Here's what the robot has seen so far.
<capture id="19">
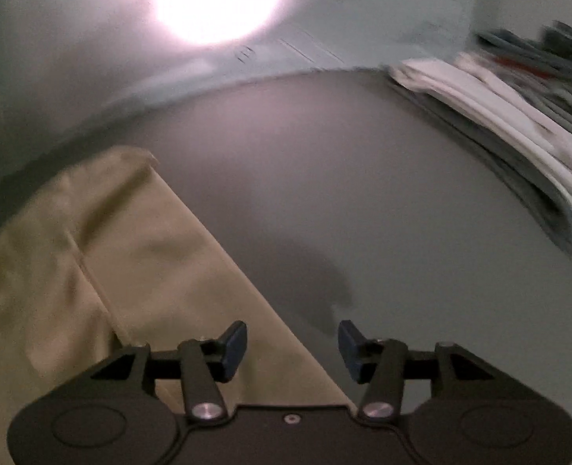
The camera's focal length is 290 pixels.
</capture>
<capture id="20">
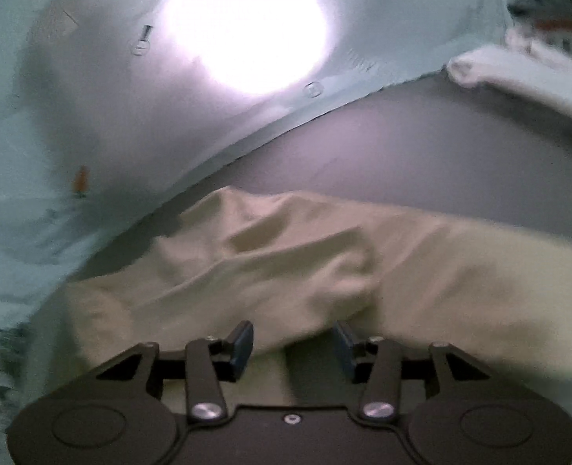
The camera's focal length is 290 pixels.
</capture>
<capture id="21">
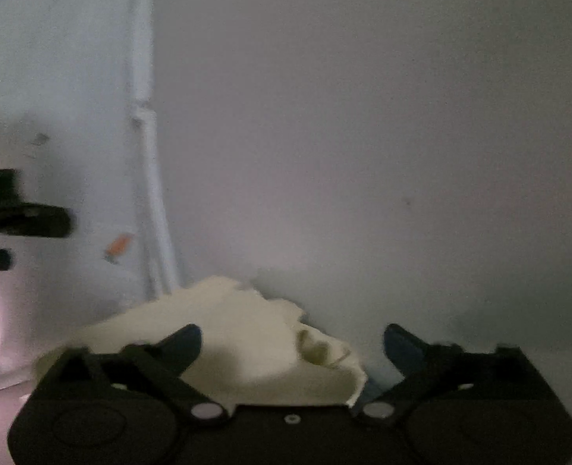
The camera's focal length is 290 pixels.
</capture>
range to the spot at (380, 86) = 16cm
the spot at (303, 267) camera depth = 28cm
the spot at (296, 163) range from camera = 25cm
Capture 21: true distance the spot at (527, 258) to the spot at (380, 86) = 14cm
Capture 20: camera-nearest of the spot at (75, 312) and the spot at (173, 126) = The spot at (75, 312)
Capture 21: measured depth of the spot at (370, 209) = 20cm
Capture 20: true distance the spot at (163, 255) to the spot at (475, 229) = 38cm
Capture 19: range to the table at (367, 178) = 32cm
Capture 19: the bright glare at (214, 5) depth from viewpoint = 30cm
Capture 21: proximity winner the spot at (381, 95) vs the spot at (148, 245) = The spot at (381, 95)
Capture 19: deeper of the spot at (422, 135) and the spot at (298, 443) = The spot at (422, 135)
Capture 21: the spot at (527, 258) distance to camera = 12cm
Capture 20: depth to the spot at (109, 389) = 5cm
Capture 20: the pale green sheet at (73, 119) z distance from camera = 41cm
